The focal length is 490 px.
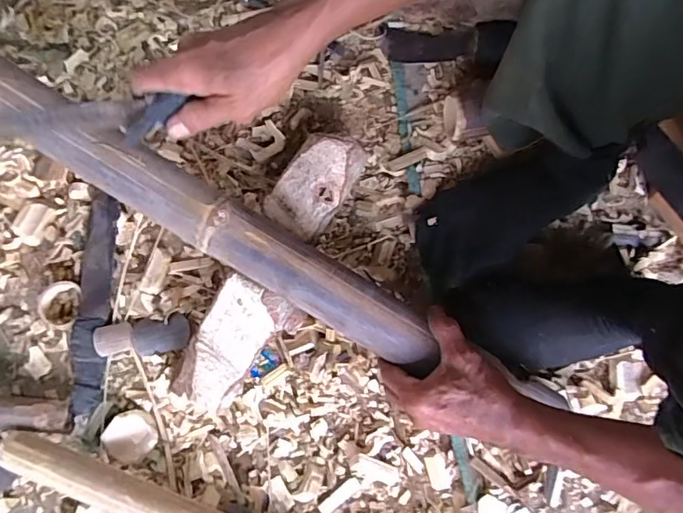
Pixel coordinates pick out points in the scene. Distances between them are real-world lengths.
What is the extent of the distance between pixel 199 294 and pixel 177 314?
35 millimetres

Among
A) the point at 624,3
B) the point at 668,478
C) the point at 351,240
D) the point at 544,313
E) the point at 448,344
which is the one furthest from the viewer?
the point at 351,240

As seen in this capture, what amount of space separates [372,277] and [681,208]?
1.169ft

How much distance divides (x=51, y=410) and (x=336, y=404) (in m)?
0.307

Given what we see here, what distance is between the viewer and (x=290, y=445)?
1.780 ft

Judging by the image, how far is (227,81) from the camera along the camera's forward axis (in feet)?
1.250

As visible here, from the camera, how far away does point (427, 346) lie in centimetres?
48.0

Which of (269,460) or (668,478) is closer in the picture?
(668,478)

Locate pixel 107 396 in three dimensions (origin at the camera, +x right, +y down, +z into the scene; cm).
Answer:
(-26.5, 15.8, 55.4)

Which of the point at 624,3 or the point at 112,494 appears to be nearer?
the point at 624,3

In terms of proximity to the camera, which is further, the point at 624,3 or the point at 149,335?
the point at 149,335

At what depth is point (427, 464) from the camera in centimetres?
54.0

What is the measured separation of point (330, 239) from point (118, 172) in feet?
0.781

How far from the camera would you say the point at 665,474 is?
1.166 feet

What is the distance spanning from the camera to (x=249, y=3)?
2.037 feet

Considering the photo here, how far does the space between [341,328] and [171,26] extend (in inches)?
17.30

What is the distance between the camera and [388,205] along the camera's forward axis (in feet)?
1.913

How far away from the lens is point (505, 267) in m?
0.540

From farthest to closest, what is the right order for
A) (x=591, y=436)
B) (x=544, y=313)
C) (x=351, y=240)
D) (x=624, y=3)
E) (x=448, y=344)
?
(x=351, y=240), (x=544, y=313), (x=448, y=344), (x=591, y=436), (x=624, y=3)

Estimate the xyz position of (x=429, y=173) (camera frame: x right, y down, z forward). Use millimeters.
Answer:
(106, -99, 590)

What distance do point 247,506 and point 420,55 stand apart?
22.27 inches

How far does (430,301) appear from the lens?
1.798 feet

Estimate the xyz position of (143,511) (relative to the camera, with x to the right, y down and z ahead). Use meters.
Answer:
(-0.196, 0.252, 0.485)
